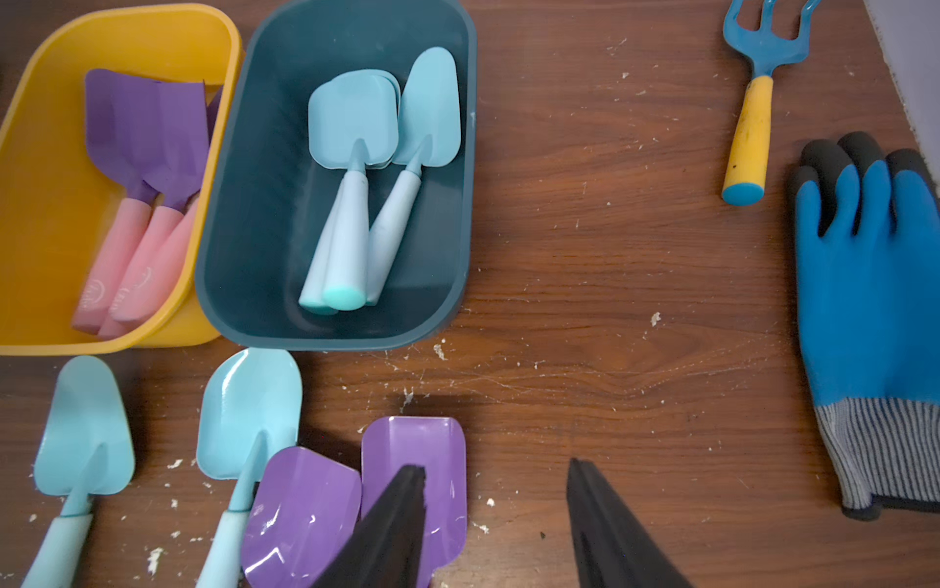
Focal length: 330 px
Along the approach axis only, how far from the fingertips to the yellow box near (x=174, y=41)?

10.1 in

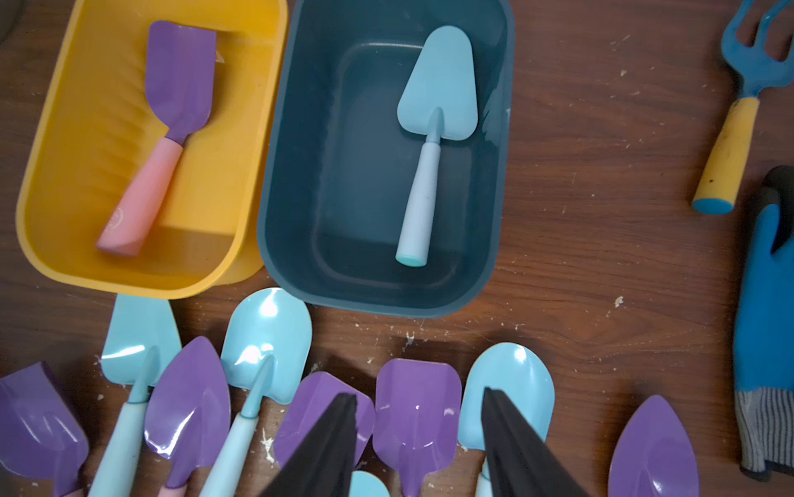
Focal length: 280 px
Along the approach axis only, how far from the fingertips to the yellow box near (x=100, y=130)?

7.5 in

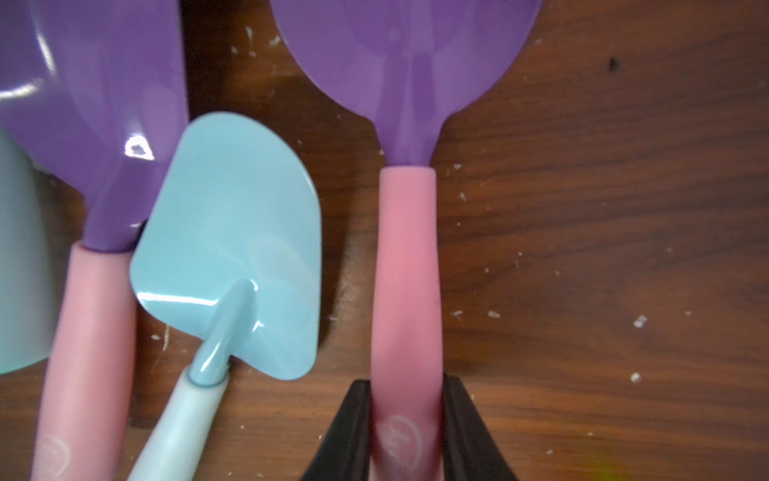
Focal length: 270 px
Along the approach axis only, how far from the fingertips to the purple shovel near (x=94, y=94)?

1.4 in

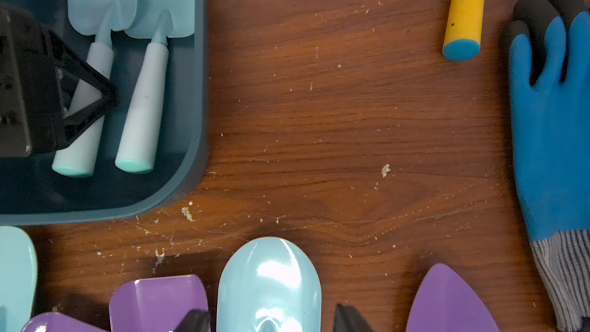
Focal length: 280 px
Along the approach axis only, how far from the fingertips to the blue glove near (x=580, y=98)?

6.4 in

